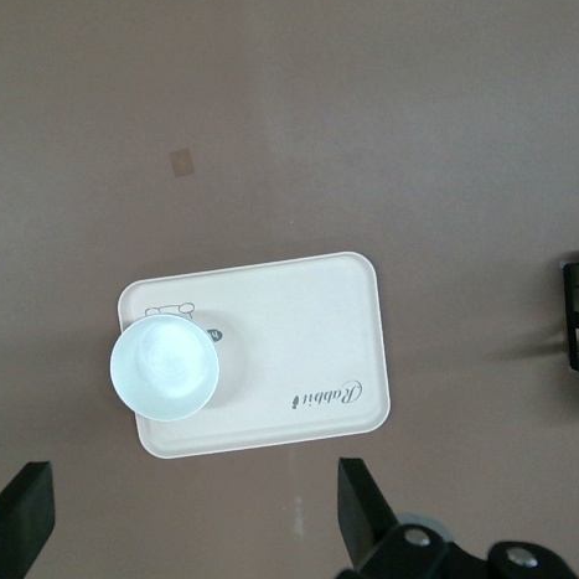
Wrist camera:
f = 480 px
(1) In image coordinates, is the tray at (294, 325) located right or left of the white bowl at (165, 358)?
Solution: right
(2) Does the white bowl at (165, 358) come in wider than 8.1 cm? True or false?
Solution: True.
